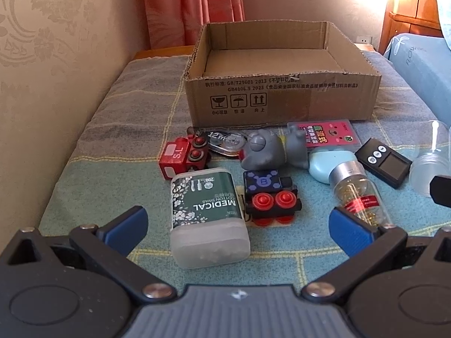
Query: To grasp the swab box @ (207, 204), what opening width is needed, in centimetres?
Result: 6.1 centimetres.
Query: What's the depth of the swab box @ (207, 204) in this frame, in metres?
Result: 0.232 metres.
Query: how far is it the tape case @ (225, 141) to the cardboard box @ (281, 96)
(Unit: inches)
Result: 3.5 inches.
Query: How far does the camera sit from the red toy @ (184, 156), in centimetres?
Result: 29.8 centimetres.
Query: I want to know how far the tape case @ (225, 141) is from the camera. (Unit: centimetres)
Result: 33.8 centimetres.
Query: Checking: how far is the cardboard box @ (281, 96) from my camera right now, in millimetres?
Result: 337 millimetres.
